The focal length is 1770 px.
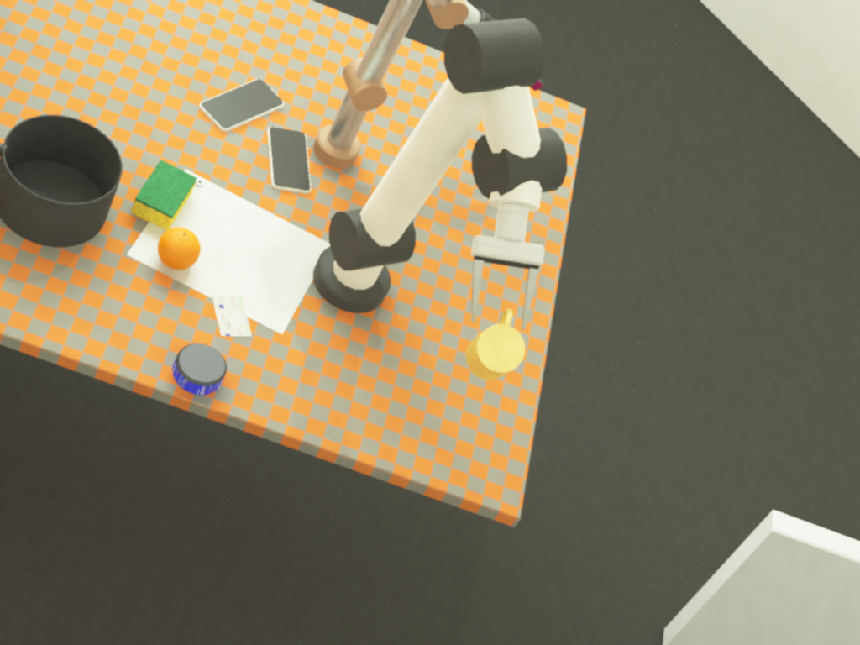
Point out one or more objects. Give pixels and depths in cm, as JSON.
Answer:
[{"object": "card", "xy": [231, 316], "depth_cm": 302.3}, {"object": "mug", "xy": [495, 349], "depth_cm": 271.6}]

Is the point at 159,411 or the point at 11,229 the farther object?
the point at 159,411

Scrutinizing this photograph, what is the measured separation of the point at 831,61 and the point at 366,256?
275.6cm

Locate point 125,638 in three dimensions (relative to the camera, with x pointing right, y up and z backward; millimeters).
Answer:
(-611, -635, -3559)

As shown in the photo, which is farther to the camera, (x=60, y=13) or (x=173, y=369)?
(x=60, y=13)

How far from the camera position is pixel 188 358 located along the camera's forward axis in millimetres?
2894

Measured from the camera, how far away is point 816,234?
16.706 feet

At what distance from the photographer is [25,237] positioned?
2.970 metres

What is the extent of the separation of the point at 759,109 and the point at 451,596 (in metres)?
2.150

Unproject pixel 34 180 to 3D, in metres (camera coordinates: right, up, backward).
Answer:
(-0.682, 0.244, -3.053)

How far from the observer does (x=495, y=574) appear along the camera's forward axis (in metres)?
3.969

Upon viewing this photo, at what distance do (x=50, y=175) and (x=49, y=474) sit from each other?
0.886 m

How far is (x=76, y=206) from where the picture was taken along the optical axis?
114.56 inches

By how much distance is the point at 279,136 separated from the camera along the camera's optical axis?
10.888 ft

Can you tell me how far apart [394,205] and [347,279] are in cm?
22.4

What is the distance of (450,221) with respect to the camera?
3349mm

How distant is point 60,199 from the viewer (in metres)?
3.047

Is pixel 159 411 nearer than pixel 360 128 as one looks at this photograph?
No
